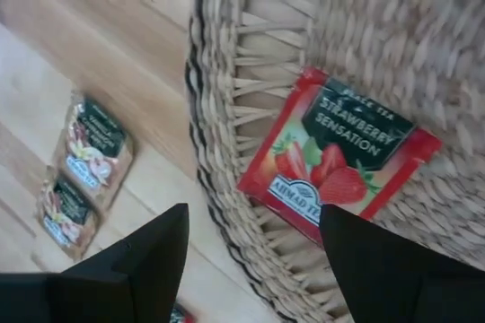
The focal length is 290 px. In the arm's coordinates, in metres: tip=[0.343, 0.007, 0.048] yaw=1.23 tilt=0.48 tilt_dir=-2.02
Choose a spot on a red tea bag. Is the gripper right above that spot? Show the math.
Red tea bag: at (339, 154)
Spot straight below the gripper: (292, 173)
Error right in the picture ≈ 0.022 m
Error up in the picture ≈ 0.012 m
Picture right, in the arm's axes = (cos(yaw), sin(yaw)) = (cos(1.23), sin(1.23)) = (0.334, 0.942)
Picture up, in the arm's axes = (-sin(yaw), cos(yaw)) = (-0.942, 0.334)
Move = error right × picture right + error up × picture up = 0.022 × (0.334, 0.942) + 0.012 × (-0.942, 0.334) = (-0.004, 0.025) m
Goal = tip + move = (0.343, 0.007) + (-0.004, 0.025) = (0.339, 0.032) m
Distance to move = √((-0.004)² + 0.025²) = 0.025 m
Lined up (within 0.02 m)? 0.025 ≥ 0.02, so no
